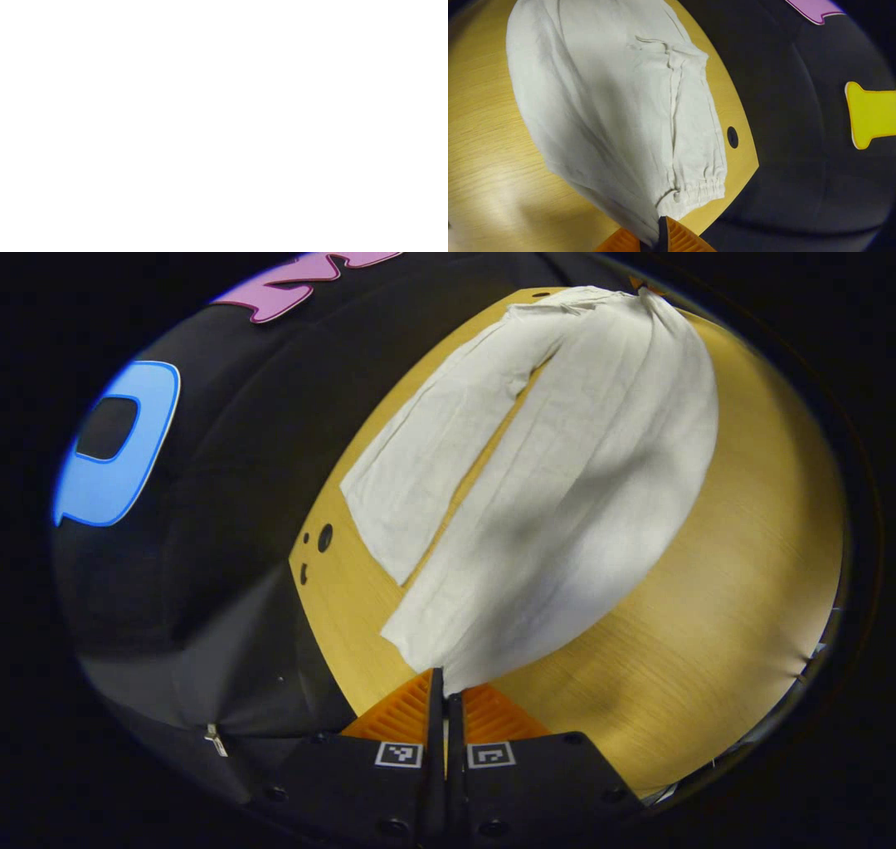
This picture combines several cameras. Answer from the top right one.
### Is point [755, 121] nearer the camera than the gathered elastic waistband located at [699, 188], or is it the reverse?
The gathered elastic waistband located at [699, 188]

### Please tell me the depth of point [611, 251] as seen from the camera.
7 cm

### Tell me the distance between the camera and point [707, 239].
44 cm

### From the camera, how far is point [761, 69]?
40 cm

### Depth to point [528, 212], please.
10 cm

